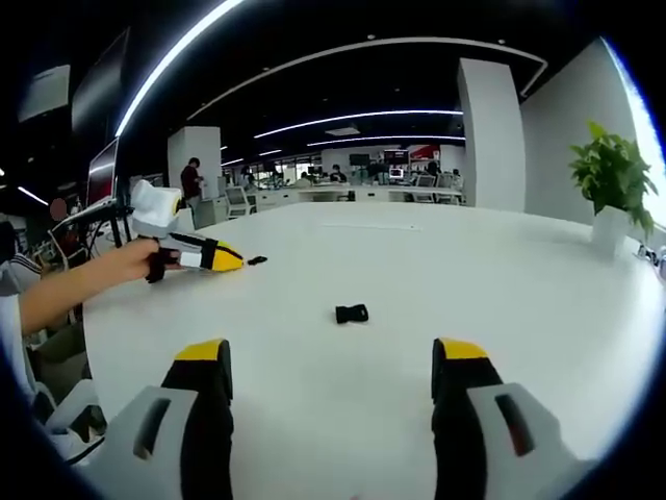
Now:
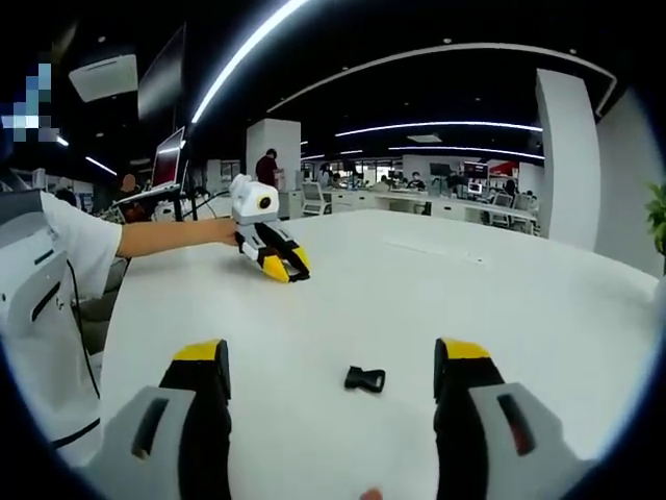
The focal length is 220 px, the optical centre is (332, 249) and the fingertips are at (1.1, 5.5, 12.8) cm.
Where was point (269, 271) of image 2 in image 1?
[222, 266]
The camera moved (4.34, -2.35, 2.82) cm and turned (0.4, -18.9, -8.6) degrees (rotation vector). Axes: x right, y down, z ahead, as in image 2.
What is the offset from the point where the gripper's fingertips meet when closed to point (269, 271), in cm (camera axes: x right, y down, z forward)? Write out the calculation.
In image 1: (222, 266)
Lens distortion: too large to triangulate
Depth: about 33.0 cm
Right of the camera: about -9.8 cm
Down from the camera: about 3.4 cm
Offset = (right, down, depth) - fingertips = (-9.8, 3.4, 33.0) - (1.1, 5.5, 12.8) = (-10.9, -2.1, 20.2) cm
Is that point where the fingertips would close? no
